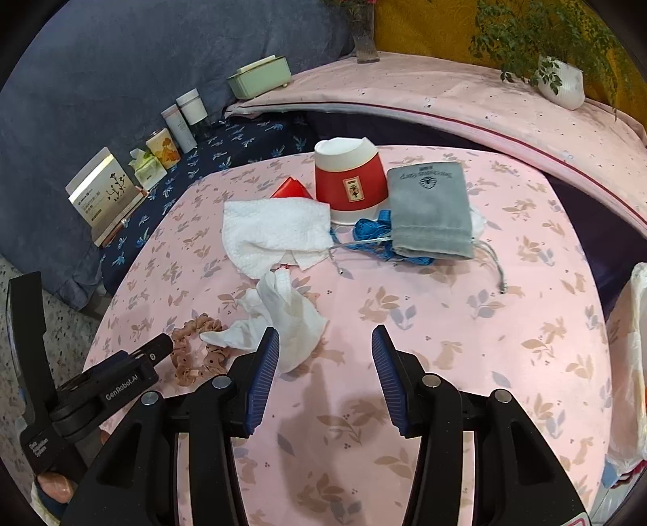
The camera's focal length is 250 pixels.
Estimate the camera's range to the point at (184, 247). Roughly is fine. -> 33 centimetres
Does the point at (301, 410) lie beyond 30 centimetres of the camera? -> no
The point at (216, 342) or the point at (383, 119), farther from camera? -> the point at (383, 119)
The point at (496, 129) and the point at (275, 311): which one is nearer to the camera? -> the point at (275, 311)
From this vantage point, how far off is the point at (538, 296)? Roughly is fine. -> 16 centimetres
